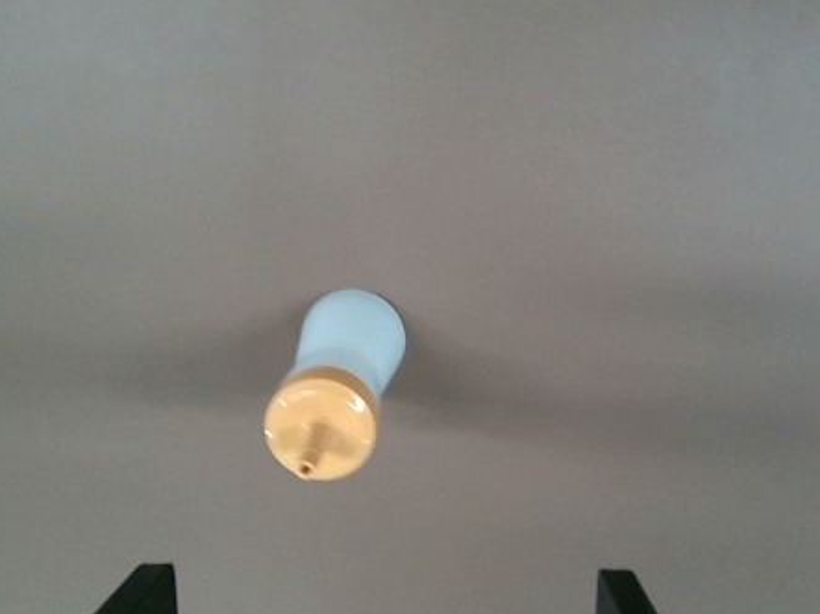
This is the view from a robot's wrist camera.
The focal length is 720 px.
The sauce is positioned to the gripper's left.
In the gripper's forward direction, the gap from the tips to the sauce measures nineteen centimetres.
